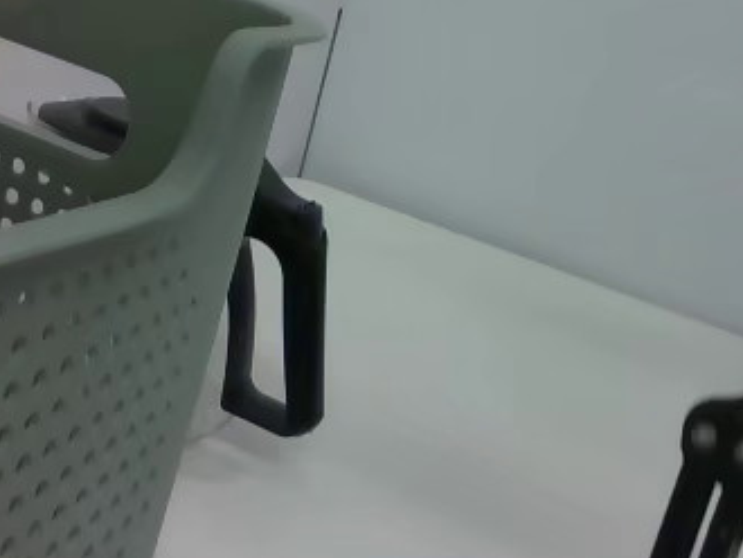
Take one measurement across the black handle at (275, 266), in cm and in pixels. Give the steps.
True size ≈ 10.4 cm
Edges: (271, 432), (278, 174)
Apparent size = √((278 - 271)² + (432 - 174)²) = 258 px
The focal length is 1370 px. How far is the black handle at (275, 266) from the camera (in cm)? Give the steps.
Distance from the camera = focal length · true size / apparent size = 1370 · 10.4 / 258 = 55.2 cm
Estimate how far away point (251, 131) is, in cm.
34.2
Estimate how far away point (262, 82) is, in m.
0.34
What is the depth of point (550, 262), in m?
0.97
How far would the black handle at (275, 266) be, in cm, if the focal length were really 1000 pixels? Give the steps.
Distance from the camera = focal length · true size / apparent size = 1000 · 10.4 / 258 = 40.3 cm
